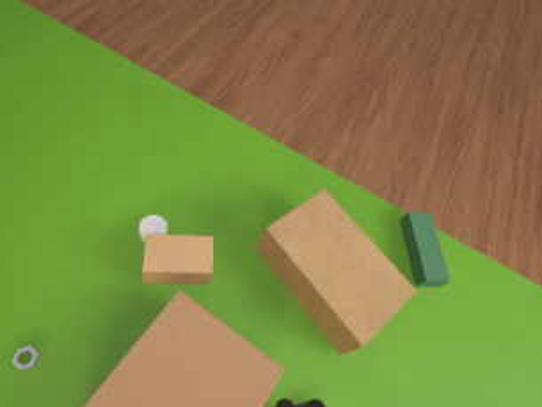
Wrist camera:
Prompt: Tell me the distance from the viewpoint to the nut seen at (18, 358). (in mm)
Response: 319 mm.

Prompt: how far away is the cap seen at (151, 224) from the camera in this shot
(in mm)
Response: 388 mm.

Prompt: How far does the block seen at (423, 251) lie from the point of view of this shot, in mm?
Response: 440 mm.

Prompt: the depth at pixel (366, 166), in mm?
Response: 1744 mm.

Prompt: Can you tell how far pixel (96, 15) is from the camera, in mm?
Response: 1795 mm.

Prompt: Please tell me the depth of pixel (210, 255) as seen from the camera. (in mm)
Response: 365 mm.

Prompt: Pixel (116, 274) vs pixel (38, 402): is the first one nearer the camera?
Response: No.

